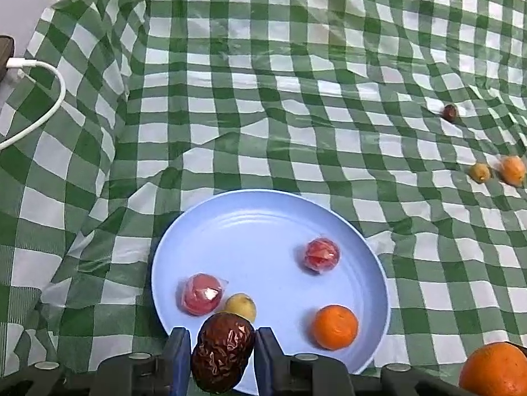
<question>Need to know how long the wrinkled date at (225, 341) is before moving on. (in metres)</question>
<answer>0.028</answer>
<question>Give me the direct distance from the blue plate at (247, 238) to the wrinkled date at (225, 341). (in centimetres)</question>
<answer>24.9</answer>
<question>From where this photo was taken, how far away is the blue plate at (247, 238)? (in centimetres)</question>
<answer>38.2</answer>
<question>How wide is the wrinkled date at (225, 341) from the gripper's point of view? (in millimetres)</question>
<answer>18</answer>
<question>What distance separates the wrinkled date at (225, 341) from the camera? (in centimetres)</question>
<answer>13.6</answer>
